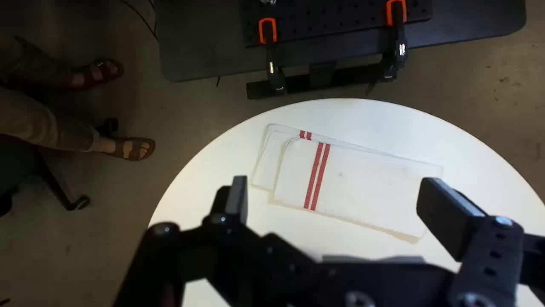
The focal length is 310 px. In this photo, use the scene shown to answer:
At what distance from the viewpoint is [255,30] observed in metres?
0.562

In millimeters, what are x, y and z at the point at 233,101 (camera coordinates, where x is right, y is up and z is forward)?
(-204, 280, 1653)

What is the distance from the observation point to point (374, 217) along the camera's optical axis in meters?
0.639

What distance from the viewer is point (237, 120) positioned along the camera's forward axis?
1658 mm

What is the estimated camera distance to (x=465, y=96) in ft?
4.724

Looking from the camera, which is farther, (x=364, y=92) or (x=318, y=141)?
(x=364, y=92)

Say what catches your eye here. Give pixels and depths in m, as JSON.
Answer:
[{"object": "white towel", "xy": [361, 183], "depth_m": 0.640}]

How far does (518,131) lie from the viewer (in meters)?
1.408

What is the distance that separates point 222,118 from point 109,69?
2.153ft

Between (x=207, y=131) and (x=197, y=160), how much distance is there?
39.25 inches

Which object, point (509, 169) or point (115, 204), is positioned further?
point (115, 204)

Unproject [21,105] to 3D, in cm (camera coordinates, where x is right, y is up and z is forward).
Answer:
(-83.7, 16.1, 104.3)

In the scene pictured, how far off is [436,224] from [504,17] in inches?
21.18

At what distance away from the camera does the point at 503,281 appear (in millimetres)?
81

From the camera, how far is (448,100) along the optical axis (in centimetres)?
145.1

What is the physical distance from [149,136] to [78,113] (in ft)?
1.453

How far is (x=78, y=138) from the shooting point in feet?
4.576

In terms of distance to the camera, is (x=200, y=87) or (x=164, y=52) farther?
(x=200, y=87)
